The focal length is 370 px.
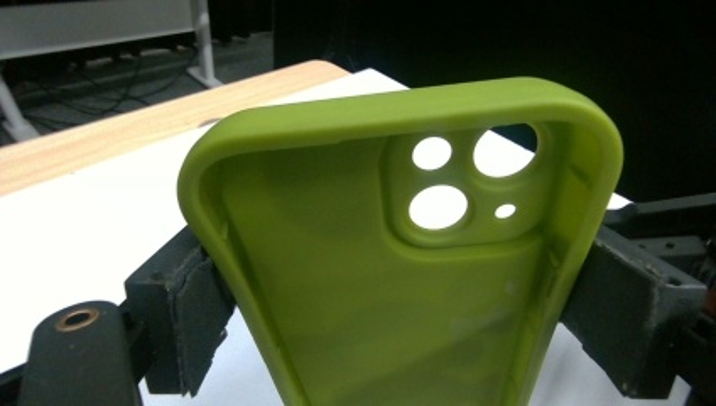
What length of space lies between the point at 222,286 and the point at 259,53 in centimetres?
228.8

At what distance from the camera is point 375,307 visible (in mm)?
90

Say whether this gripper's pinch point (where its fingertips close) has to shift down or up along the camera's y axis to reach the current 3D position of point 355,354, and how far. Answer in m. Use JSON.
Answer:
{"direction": "down", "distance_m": 0.033}

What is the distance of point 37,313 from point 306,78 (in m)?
0.42

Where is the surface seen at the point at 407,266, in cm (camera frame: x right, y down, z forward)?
(1.1, 1.4, 8.4)

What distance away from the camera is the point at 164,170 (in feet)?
1.04

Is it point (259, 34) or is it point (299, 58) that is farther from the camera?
point (259, 34)

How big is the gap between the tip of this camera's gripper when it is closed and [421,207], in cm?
23.0

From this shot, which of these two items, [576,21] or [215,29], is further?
[215,29]

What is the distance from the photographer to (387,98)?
0.215 feet

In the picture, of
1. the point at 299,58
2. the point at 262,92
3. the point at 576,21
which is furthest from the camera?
the point at 299,58

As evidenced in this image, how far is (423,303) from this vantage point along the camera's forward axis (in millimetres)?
89

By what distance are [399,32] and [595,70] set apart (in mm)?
677

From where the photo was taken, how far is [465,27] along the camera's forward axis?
99.0 centimetres

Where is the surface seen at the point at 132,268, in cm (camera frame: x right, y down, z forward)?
(-15.2, 4.4, 24.6)

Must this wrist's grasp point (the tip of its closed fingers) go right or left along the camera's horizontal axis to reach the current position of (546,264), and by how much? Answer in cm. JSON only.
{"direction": "right", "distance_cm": 3.3}

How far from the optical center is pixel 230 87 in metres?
0.48

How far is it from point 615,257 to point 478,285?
1.12 inches

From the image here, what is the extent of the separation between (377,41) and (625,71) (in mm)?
868

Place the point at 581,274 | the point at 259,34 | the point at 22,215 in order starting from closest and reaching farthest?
the point at 581,274
the point at 22,215
the point at 259,34

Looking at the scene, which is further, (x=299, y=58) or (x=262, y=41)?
(x=262, y=41)

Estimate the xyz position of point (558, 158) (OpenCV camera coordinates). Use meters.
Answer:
(0.040, -0.009, 0.073)

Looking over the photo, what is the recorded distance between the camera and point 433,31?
43.18 inches

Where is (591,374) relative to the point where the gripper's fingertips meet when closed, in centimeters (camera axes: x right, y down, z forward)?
(14.9, 10.8, 13.2)

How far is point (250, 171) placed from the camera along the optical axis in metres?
0.07

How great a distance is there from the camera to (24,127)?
50.28 inches

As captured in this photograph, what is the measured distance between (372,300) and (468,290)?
0.076 ft
